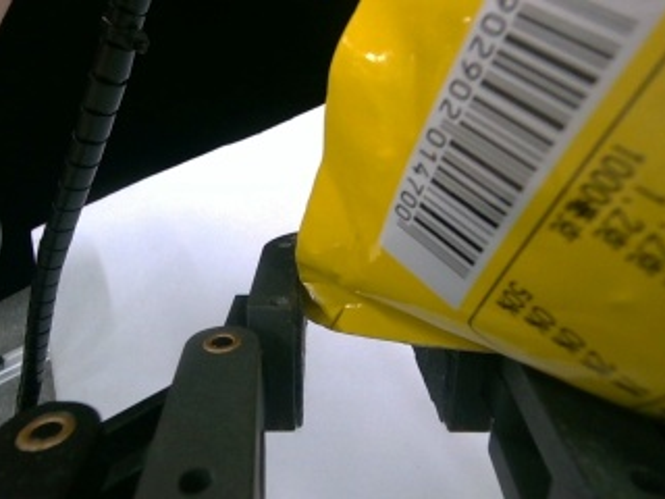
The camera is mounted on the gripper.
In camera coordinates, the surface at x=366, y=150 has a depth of 6.9 centimetres.
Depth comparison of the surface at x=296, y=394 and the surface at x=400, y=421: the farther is the surface at x=400, y=421.
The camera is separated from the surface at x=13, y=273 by 103.7 centimetres.
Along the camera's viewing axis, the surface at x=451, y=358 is 8.2 centimetres out.
